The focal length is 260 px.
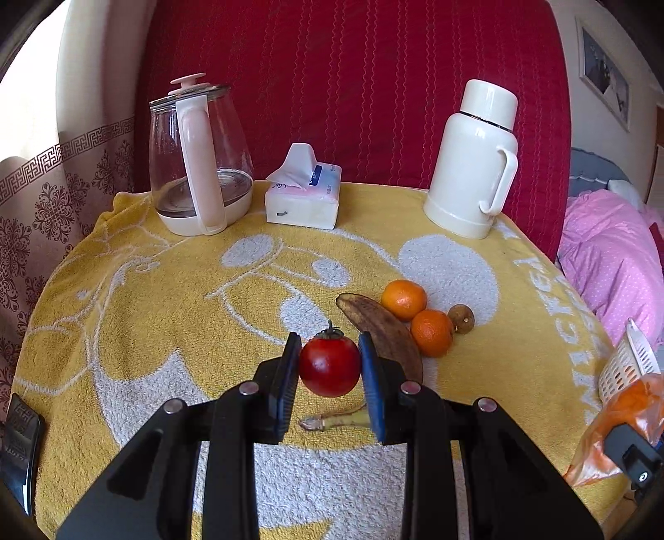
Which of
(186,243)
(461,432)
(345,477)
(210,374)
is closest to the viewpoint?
(461,432)

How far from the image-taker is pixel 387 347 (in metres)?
0.18

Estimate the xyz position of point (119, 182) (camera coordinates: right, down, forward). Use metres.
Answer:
(-0.660, -0.289, 0.561)

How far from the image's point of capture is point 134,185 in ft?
2.19

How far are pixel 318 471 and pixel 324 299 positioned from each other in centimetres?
14.7

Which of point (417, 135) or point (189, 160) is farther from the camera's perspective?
point (417, 135)

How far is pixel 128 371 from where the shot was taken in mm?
151

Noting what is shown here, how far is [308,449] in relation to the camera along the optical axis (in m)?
0.14

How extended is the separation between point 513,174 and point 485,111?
0.324 ft

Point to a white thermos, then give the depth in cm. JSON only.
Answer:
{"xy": [473, 162], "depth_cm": 28.8}

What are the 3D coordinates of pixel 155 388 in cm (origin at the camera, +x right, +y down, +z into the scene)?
(-13.4, 8.8, 14.8)

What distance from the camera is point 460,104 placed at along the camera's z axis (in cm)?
61.6

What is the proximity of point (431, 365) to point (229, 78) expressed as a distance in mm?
829

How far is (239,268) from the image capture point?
0.25m

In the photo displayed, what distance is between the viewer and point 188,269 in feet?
0.80

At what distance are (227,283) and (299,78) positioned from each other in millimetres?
656

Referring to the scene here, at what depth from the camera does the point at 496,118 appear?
24.7 centimetres

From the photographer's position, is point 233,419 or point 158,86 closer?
point 233,419

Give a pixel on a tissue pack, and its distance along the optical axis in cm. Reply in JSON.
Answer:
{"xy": [302, 195], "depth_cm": 30.2}

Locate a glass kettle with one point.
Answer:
(199, 162)
